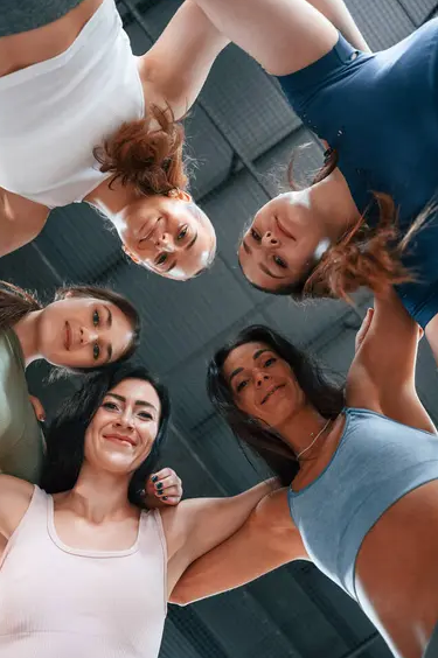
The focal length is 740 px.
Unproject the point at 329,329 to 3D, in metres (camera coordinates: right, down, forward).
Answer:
(0.66, 0.00, 4.42)

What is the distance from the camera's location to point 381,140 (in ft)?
7.38

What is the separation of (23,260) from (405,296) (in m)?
2.58

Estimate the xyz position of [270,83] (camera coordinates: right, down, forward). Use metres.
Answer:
(0.29, -1.38, 4.19)

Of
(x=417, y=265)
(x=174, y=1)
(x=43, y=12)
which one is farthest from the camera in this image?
(x=174, y=1)

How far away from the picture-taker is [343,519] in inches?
88.5

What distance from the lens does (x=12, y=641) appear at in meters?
2.33

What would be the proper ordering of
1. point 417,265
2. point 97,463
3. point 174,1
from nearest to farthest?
1. point 417,265
2. point 97,463
3. point 174,1

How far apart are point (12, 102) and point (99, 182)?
476 millimetres

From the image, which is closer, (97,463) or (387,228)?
(387,228)

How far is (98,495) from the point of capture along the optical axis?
273 cm

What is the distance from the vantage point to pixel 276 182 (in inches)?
164

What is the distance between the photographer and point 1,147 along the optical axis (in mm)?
2355

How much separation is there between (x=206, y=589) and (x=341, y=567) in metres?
0.70

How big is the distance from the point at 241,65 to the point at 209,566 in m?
2.79

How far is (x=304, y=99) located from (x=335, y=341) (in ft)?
7.38

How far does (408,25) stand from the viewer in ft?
13.7

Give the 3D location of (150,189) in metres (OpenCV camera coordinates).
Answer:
(-0.24, -0.48, 2.57)

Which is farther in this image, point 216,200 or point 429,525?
point 216,200

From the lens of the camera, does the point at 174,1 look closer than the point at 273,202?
No

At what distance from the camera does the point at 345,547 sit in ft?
7.29

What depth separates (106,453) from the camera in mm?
2698

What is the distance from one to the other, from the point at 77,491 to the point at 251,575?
716 millimetres
